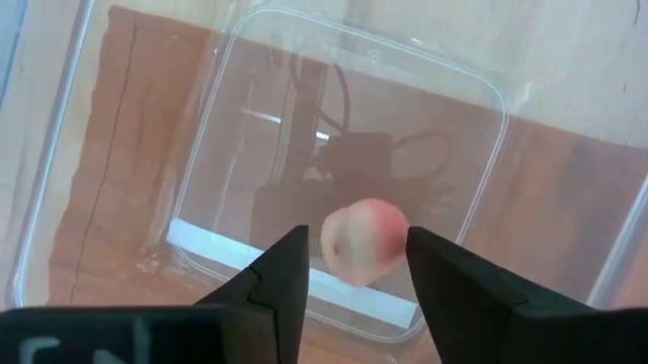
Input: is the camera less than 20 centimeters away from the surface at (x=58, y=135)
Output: Yes
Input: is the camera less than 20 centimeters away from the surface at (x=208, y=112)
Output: Yes
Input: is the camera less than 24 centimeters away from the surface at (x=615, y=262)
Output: Yes
